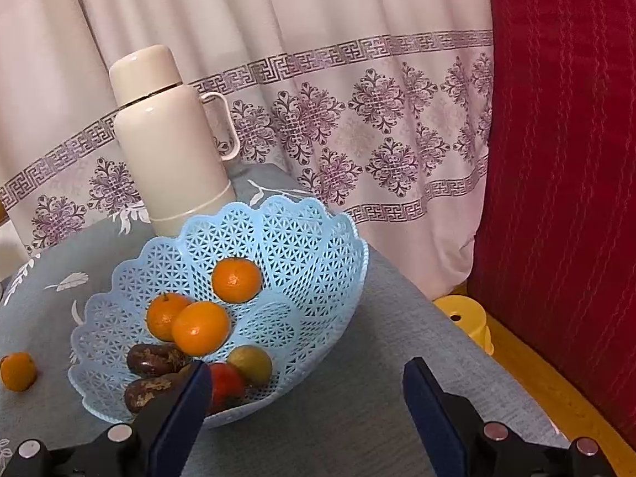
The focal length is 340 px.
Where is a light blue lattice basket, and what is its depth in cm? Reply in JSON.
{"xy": [312, 256], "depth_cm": 26.0}
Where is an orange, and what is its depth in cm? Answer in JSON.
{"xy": [235, 276], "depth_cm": 25.5}
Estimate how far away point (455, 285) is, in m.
1.075
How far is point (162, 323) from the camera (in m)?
0.234
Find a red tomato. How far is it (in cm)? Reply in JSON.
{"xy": [229, 385], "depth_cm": 17.1}
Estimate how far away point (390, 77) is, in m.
0.626
